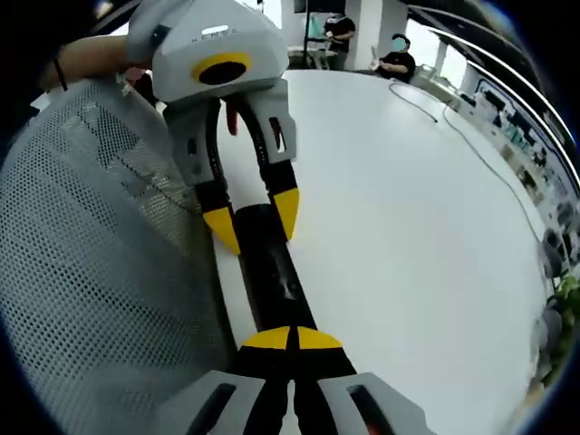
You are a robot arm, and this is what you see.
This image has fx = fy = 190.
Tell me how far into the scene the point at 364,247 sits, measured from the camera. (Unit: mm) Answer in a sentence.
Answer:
From the lens, the point at 364,247 is about 176 millimeters away.
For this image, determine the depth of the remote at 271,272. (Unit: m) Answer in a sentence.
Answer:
Seen from the camera, the remote at 271,272 lies at a depth of 0.149 meters.
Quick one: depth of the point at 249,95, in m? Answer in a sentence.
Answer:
The point at 249,95 lies at roughly 0.103 meters from the camera.
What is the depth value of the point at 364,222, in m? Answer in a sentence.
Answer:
From where the picture was taken, the point at 364,222 is about 0.192 meters away.
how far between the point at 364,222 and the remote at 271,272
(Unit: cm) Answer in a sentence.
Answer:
From the point at 364,222 to the remote at 271,272 it is 11.1 centimeters.
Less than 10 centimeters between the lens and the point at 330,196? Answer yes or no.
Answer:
no
